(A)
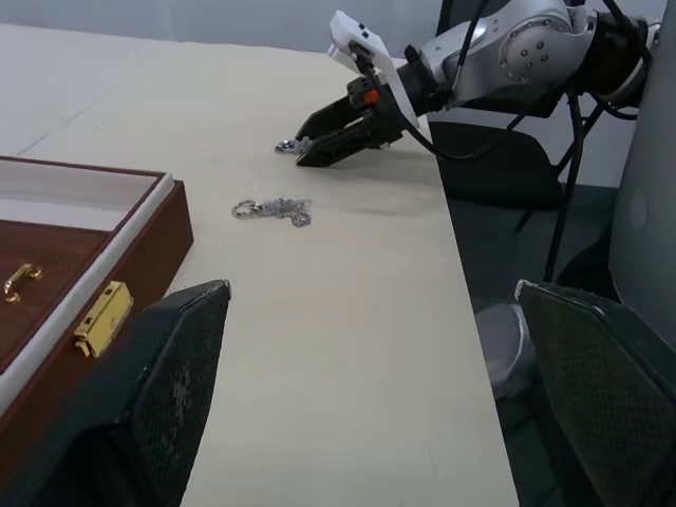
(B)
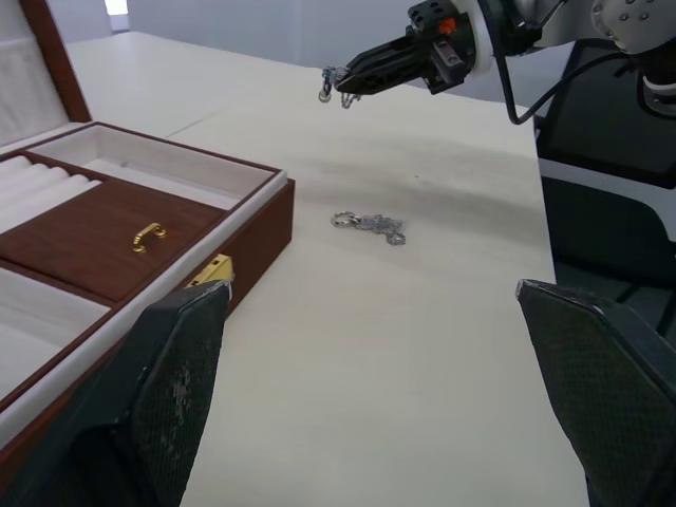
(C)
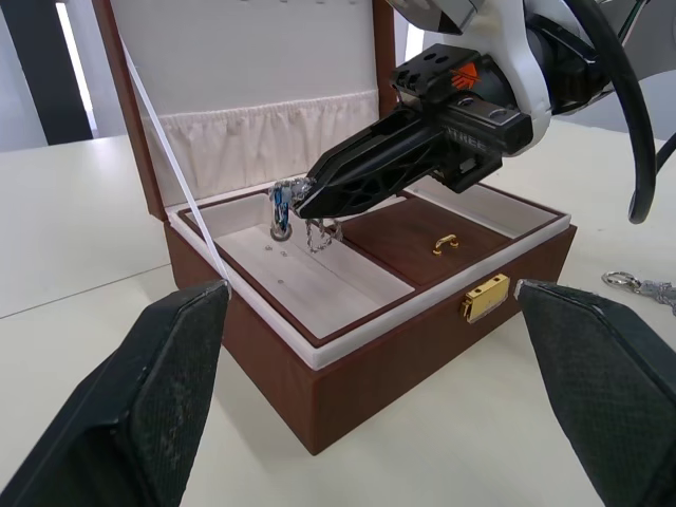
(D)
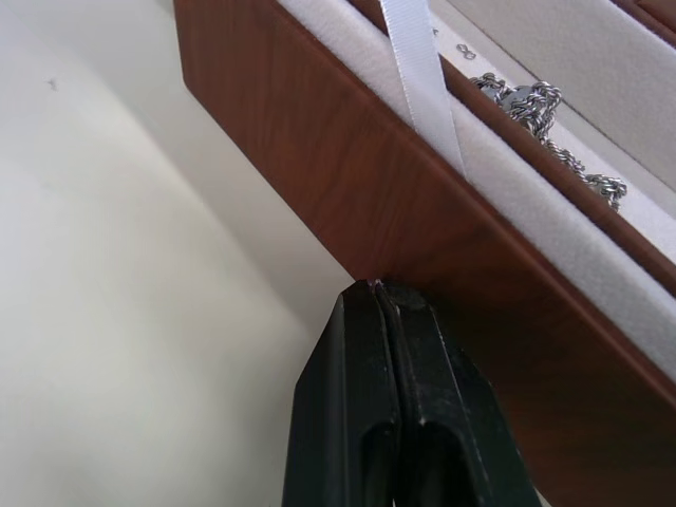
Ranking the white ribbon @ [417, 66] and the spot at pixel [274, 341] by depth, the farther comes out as the spot at pixel [274, 341].
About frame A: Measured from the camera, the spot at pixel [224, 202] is 33.5 cm away.
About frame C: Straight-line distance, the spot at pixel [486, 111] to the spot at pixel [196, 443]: 14.6 cm.
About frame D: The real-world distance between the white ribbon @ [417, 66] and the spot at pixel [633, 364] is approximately 5.9 cm.
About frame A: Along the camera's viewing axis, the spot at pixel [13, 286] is 16.9 cm out.
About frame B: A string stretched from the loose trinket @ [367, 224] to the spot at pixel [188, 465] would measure 26.8 cm.
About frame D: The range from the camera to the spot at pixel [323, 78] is 7.9 cm.
